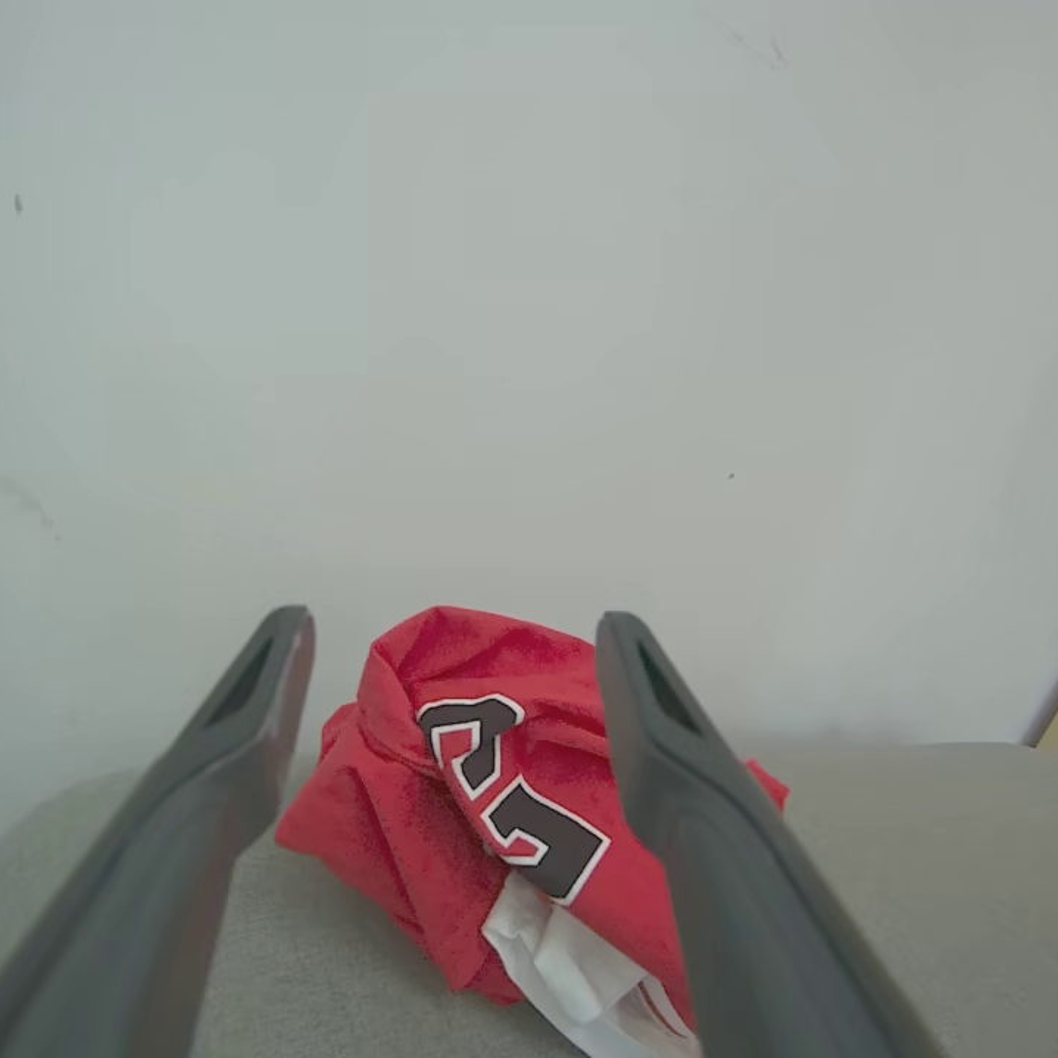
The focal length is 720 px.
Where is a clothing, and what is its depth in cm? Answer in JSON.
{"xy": [459, 790], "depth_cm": 25.7}
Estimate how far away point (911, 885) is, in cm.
41.7
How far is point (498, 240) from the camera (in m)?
0.466
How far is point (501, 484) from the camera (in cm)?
54.6
